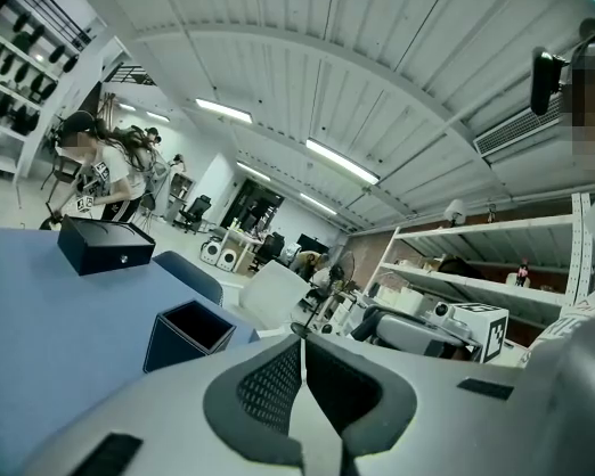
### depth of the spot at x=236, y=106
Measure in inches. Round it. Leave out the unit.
115

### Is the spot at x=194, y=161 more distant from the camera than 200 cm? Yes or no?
yes

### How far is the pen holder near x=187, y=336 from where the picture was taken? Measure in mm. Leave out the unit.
169

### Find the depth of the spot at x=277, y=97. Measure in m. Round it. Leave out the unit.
2.31

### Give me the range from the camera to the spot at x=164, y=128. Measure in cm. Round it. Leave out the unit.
385

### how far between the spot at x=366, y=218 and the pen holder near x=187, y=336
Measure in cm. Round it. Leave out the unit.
521

